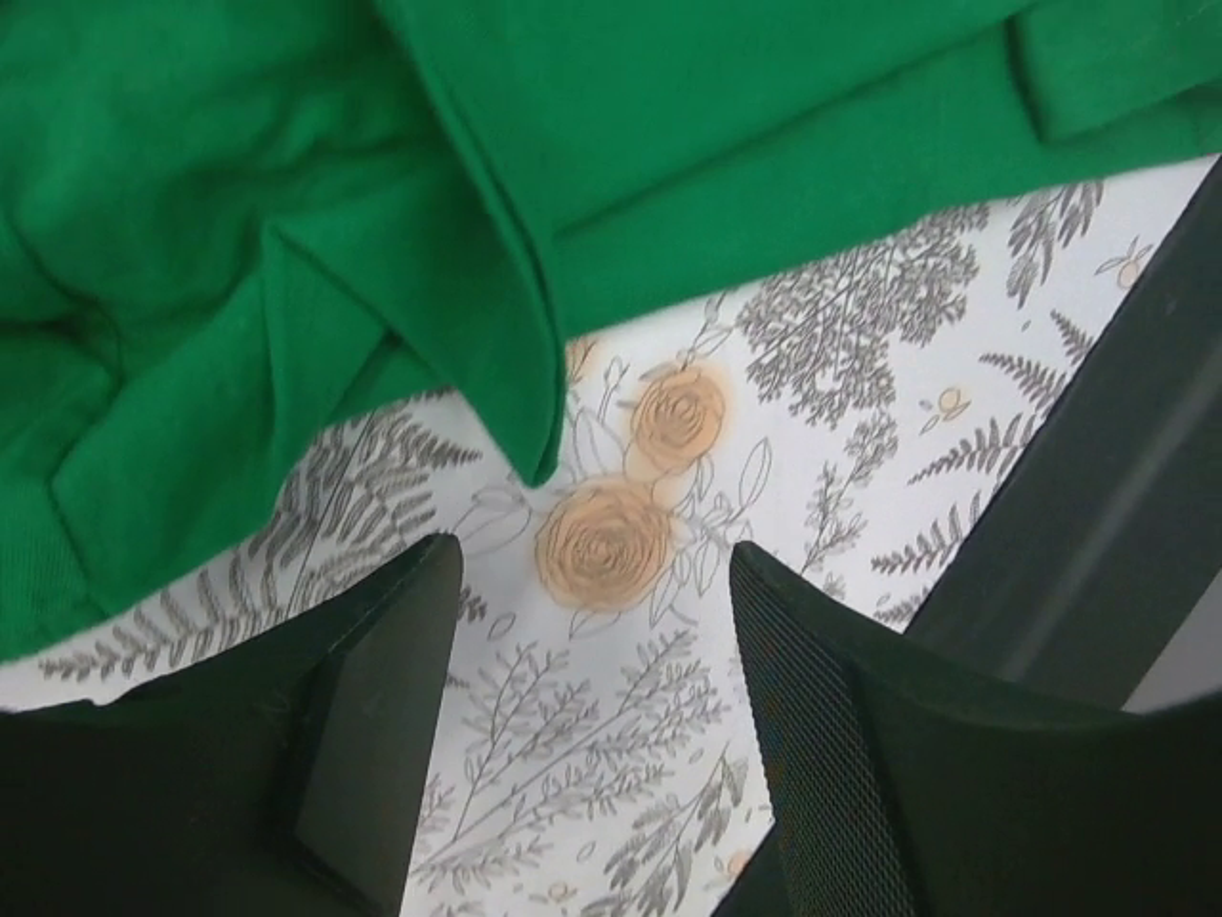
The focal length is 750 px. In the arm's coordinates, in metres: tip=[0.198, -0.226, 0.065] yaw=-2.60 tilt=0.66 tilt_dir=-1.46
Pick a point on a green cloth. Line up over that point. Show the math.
Green cloth: pixel (294, 214)
Spot straight below the gripper: (538, 491)
Gap right in the picture ~ -0.050 m
Gap up in the picture ~ 0.065 m
Picture right, in the arm's axes = (cos(yaw), sin(yaw)) = (cos(-2.60), sin(-2.60)) = (-0.857, -0.516)
Picture up, in the arm's axes = (-sin(yaw), cos(yaw)) = (0.516, -0.857)
Move = gap right * picture right + gap up * picture up = -0.050 * (-0.857, -0.516) + 0.065 * (0.516, -0.857) = (0.076, -0.030) m
New position = tip + move = (0.198, -0.226) + (0.076, -0.030) = (0.274, -0.256) m
Distance to move = sqrt(0.076**2 + (-0.030)**2) = 0.082 m
Already lined up (within 0.02 m)? 0.082 >= 0.02, so no
